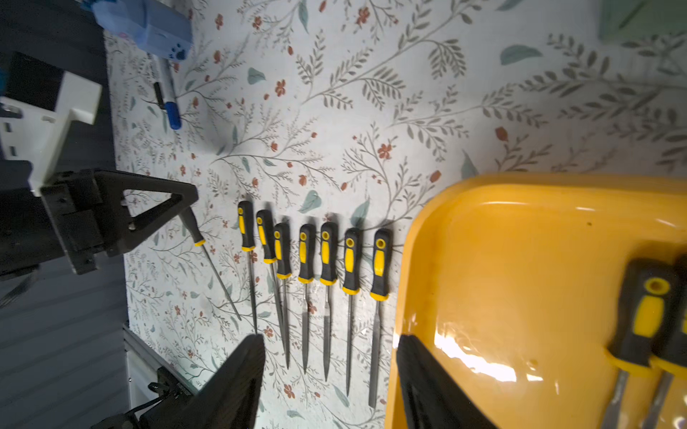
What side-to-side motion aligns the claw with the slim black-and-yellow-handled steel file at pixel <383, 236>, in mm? 42 mm right
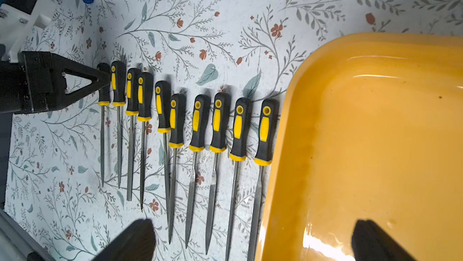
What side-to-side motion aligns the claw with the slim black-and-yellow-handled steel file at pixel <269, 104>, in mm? 12 mm right
